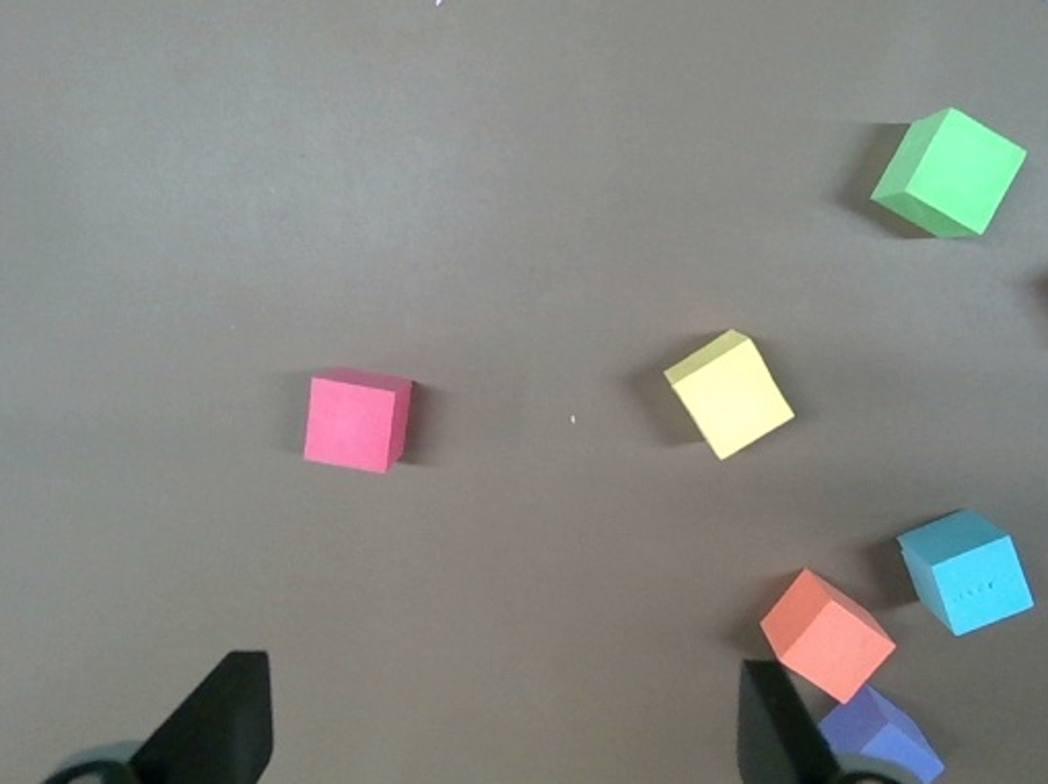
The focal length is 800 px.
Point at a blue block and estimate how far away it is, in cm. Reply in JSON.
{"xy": [964, 564], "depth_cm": 56.2}
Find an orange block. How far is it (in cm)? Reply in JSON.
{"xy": [822, 632], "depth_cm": 57.4}
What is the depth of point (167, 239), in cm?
59.3
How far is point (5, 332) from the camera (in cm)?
60.8
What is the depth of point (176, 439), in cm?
62.0
